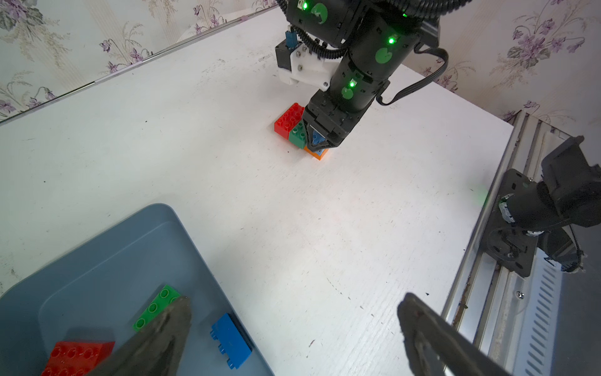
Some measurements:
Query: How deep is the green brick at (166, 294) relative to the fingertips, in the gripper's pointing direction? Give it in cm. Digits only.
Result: 10.5
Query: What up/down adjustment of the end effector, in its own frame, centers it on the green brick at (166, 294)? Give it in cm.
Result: down: 13.1
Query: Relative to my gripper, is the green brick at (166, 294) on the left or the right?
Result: left
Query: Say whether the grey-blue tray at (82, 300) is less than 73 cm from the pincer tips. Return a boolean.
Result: true
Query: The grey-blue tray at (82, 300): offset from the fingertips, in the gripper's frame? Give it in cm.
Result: left: 26.1, down: 14.5, forward: 10.6
